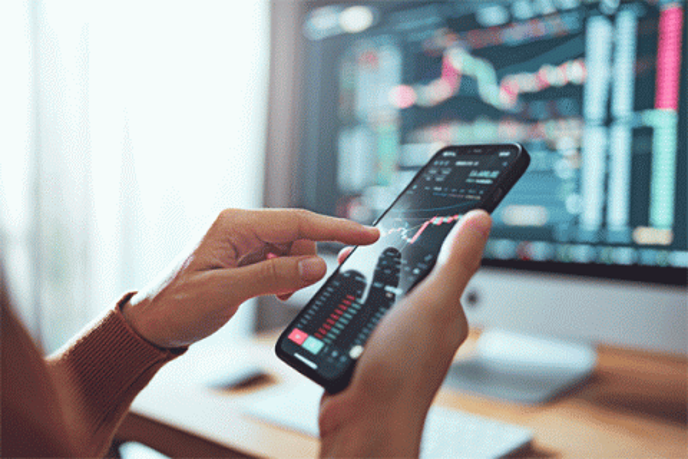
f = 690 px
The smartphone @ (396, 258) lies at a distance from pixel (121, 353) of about 12.8 centimetres.
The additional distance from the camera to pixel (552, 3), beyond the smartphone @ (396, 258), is 12.8 centimetres.
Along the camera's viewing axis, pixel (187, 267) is 30.7 centimetres out.
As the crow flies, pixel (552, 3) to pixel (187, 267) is 28.2 centimetres.
